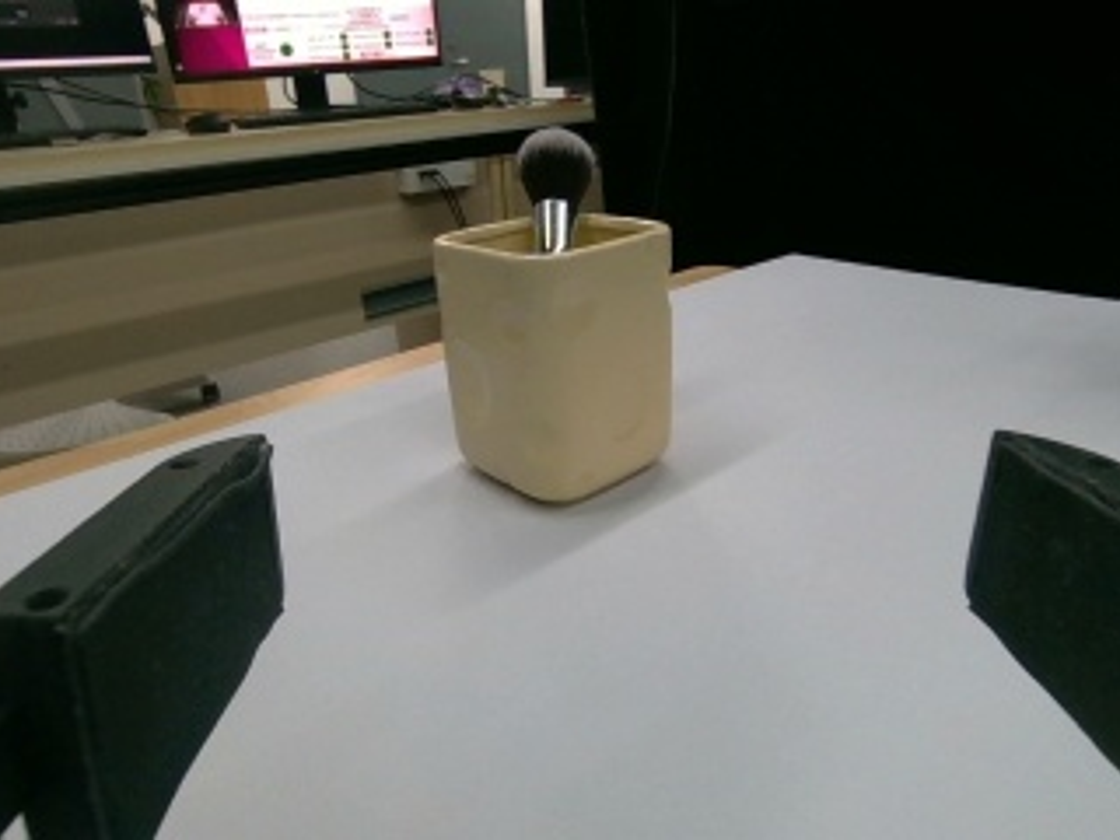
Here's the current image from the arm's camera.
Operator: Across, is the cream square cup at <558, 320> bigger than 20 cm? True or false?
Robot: false
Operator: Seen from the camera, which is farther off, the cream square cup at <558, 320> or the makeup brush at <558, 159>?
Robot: the makeup brush
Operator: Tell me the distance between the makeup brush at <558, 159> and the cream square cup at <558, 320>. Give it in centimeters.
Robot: ~9.6 cm
